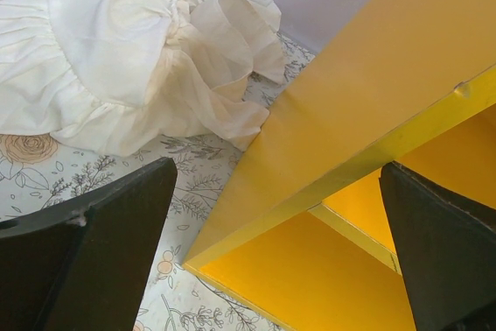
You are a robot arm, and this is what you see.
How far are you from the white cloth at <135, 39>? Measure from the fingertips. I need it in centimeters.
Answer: 20.0cm
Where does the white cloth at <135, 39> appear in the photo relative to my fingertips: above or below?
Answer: above
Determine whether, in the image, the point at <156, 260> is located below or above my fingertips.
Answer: below
